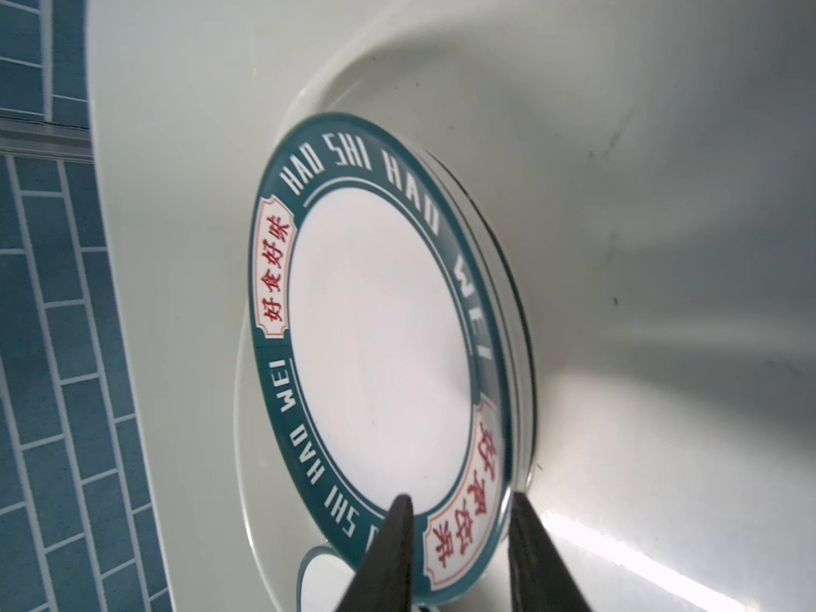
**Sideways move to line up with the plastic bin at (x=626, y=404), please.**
5.3 centimetres to the right

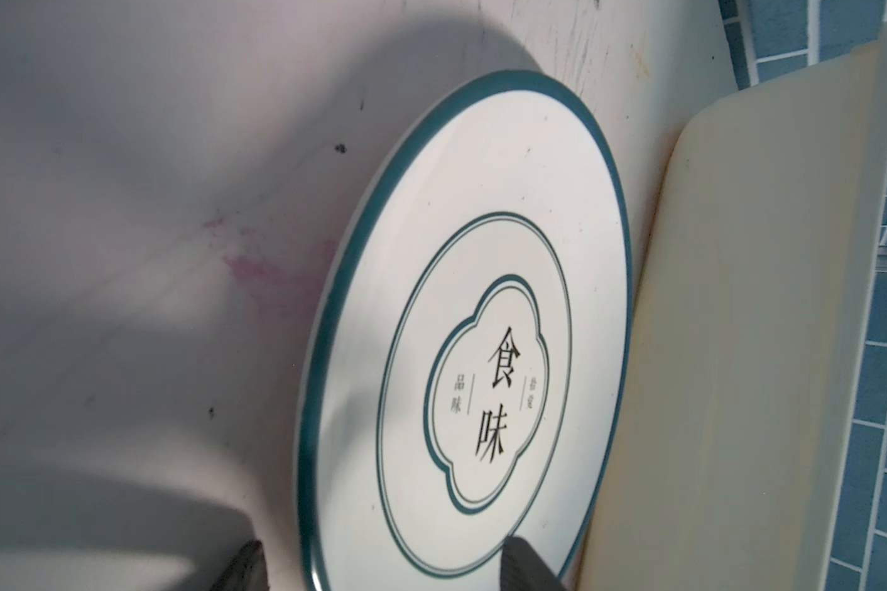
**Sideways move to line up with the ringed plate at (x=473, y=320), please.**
3.2 centimetres to the right

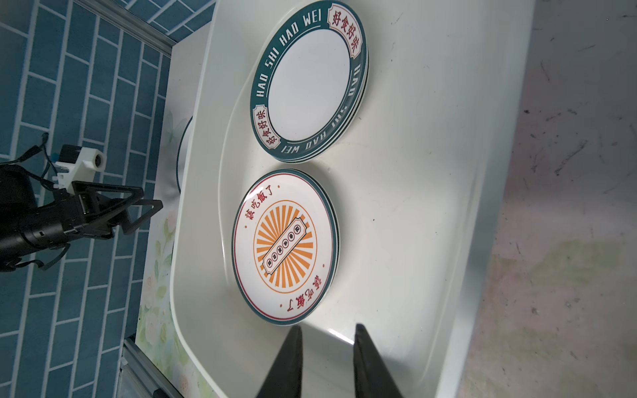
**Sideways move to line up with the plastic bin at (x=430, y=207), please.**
10.4 centimetres to the right

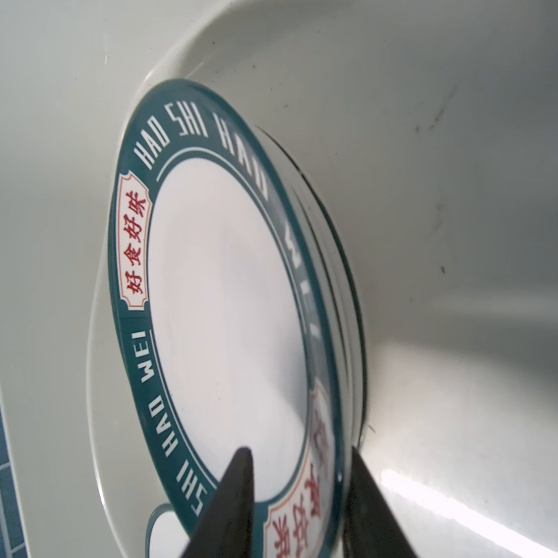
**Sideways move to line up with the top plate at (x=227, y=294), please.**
2.5 centimetres to the left

